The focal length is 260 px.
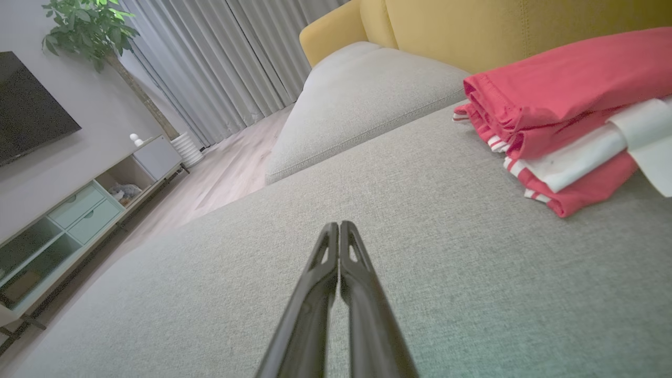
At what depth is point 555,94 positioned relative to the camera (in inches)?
6.76

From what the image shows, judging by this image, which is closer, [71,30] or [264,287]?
[264,287]

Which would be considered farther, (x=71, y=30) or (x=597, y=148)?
(x=71, y=30)

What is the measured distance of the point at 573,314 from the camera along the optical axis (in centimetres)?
12.1

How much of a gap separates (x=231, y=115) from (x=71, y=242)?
2.478 m

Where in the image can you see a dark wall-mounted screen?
(26,109)

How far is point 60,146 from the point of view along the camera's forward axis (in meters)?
2.025

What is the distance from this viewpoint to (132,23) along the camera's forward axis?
272.3 cm

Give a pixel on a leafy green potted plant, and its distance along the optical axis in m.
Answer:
(89, 26), 2.231 m

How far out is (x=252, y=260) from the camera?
0.874ft

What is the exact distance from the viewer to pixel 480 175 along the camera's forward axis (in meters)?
0.214

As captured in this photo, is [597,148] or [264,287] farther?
[264,287]

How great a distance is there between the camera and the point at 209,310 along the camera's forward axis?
23.8cm

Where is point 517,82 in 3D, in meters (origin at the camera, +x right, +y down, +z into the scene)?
(0.147, -0.103, 0.204)

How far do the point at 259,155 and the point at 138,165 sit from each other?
1171 mm

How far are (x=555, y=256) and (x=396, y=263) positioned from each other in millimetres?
92

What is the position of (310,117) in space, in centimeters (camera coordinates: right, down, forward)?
(-7.3, -25.8, 72.5)

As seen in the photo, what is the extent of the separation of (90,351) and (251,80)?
3.680 m

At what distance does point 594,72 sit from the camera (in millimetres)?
163
